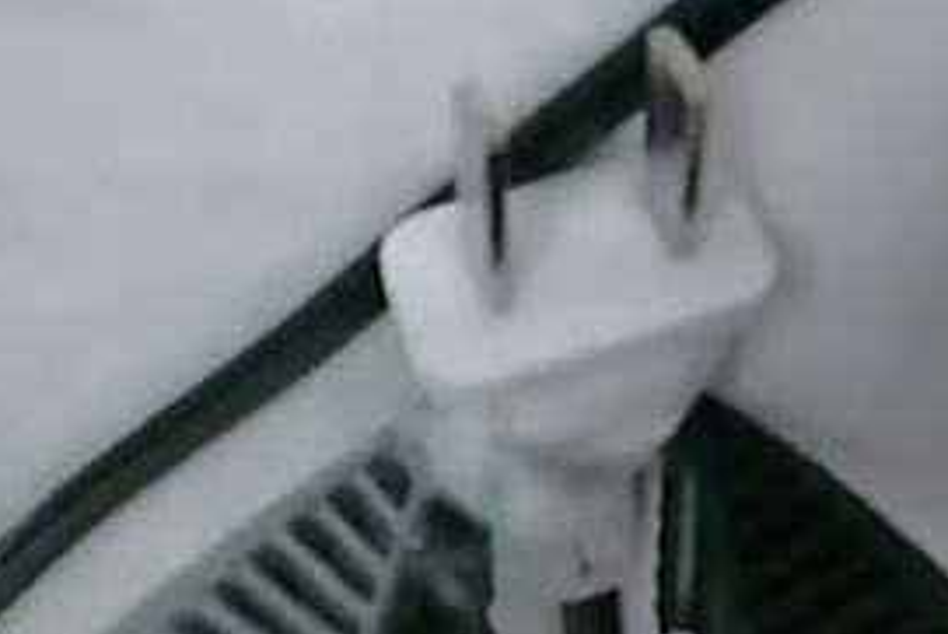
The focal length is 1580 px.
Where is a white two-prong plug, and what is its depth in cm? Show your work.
Pixel: (568, 306)
Edges: (416, 376), (774, 265)
Size in the image = √((774 - 416)² + (376 - 265)²) = 375 px
True size ≈ 2.6 cm
Depth = focal length × true size / size in the image = 1580 × 2.6 / 375 = 11.0 cm
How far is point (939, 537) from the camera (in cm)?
14.1
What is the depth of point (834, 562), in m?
0.11
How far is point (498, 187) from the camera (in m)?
0.11
